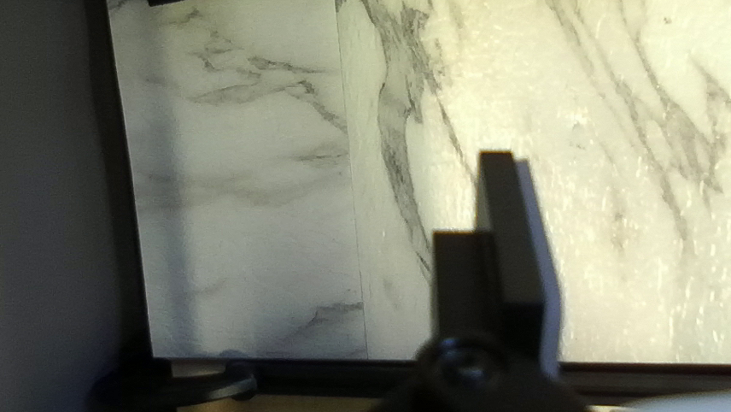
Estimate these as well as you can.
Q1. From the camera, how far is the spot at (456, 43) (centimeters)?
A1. Maybe 55.7 centimeters.

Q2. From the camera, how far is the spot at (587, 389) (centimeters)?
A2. Maybe 57.0 centimeters.

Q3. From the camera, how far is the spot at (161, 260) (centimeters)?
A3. Maybe 64.3 centimeters.

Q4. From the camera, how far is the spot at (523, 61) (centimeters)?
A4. Maybe 54.9 centimeters.

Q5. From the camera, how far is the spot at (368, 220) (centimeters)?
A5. Maybe 59.7 centimeters.

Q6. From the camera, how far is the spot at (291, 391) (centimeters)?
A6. Maybe 62.6 centimeters.

